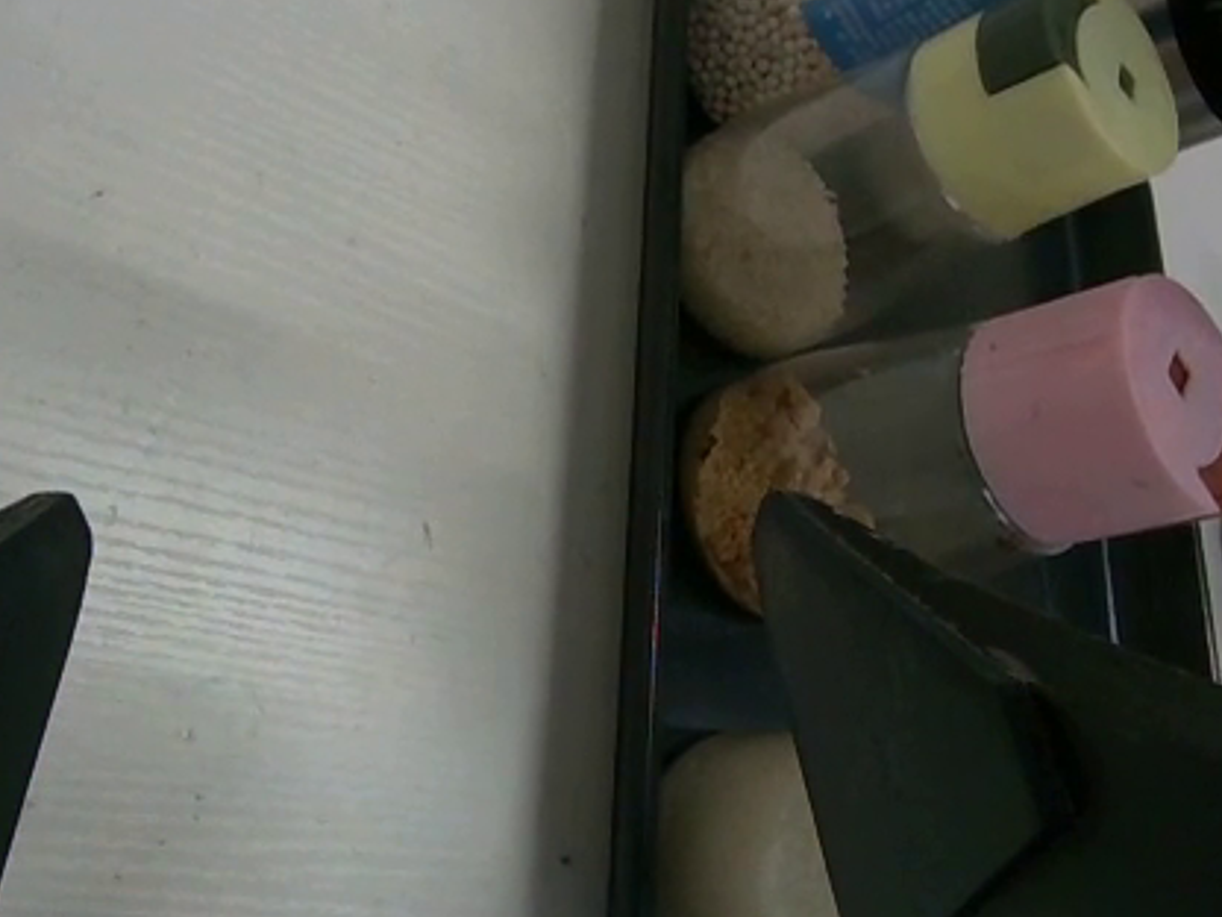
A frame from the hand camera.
the yellow cap at <1047, 98> measured width:
2 inches.
deeper object, the pink cap at <1105, 421> vs the tray:
The tray.
viewer distance to the yellow cap at <1047, 98>:
9 inches.
